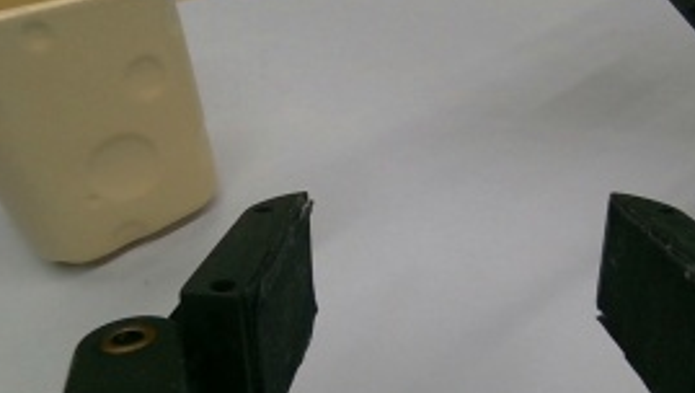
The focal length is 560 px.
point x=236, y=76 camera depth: 36.3 centimeters.
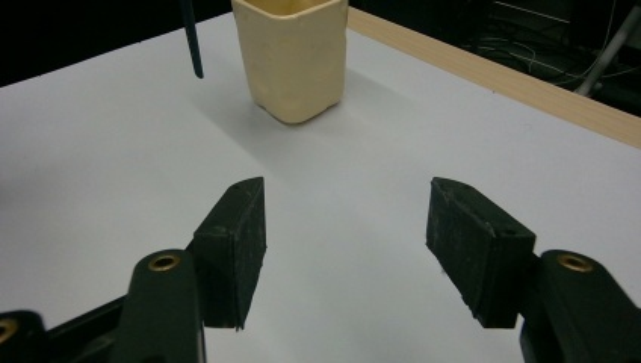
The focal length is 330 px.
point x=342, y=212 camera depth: 25.8 centimeters.
